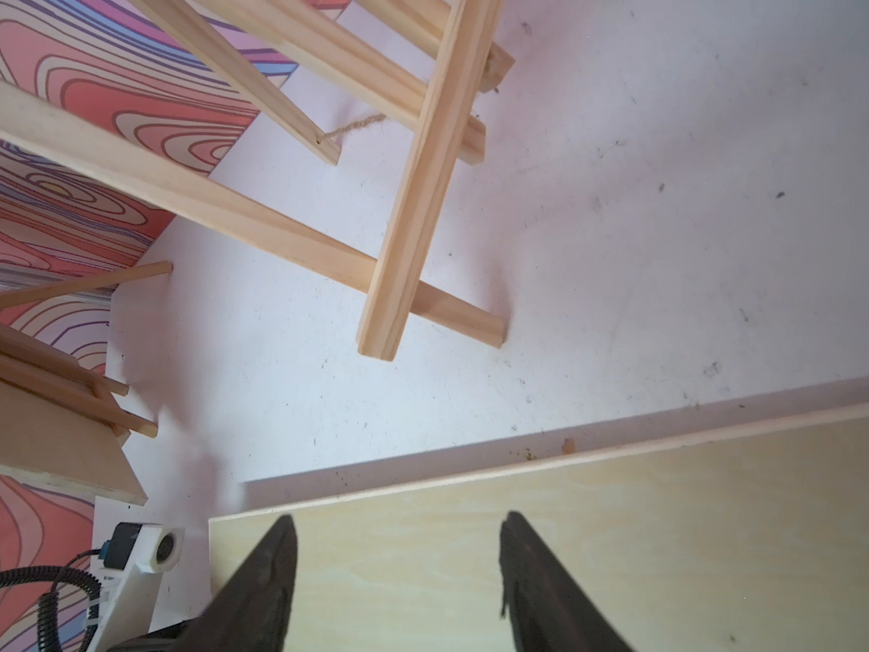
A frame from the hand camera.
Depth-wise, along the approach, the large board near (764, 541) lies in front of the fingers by 2.1cm.
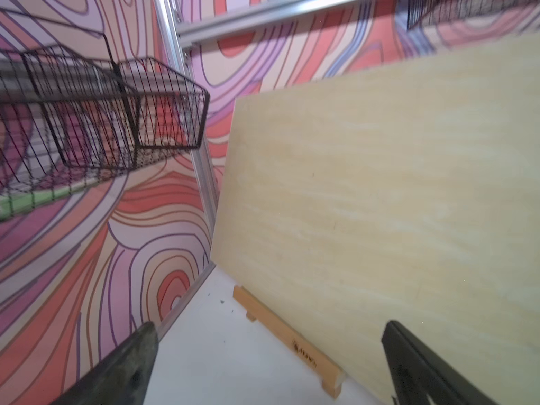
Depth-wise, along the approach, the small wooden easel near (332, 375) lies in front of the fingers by 7.8cm.
